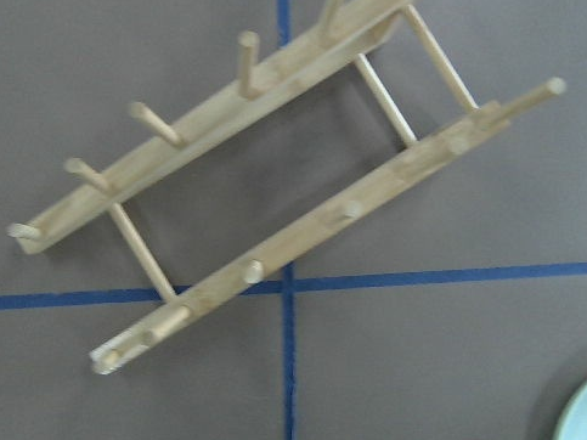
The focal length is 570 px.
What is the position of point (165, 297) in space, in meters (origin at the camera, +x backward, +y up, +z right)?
(-0.407, -0.055, -0.091)

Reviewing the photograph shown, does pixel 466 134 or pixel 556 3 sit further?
pixel 556 3

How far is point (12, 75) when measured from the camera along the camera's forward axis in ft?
1.373

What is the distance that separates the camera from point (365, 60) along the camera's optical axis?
438 mm

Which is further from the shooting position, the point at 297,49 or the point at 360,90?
the point at 360,90

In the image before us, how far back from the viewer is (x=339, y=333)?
1.412 feet

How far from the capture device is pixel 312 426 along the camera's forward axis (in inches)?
16.66

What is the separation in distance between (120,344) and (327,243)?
0.165 m

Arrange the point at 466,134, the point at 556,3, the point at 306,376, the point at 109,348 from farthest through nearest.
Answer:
the point at 556,3 > the point at 306,376 > the point at 109,348 > the point at 466,134

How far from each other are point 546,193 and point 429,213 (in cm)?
10.1

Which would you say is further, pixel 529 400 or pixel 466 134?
pixel 529 400

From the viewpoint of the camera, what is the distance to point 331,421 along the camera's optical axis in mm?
425

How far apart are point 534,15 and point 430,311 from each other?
0.867 feet

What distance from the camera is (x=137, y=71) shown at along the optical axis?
1.406 ft

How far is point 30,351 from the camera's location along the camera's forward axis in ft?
1.332

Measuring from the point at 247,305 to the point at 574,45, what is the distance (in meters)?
0.348

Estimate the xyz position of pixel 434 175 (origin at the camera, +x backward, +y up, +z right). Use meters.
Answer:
(-0.448, 0.035, 0.113)

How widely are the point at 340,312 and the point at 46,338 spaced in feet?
0.698

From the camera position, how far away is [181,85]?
431 mm

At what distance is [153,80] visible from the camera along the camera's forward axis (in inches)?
16.90

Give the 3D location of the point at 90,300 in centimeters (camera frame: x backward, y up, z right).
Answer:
(-41.2, -5.8, -14.6)

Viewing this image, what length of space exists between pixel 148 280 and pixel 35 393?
0.358 feet

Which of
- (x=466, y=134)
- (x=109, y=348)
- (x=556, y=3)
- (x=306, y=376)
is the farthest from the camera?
(x=556, y=3)
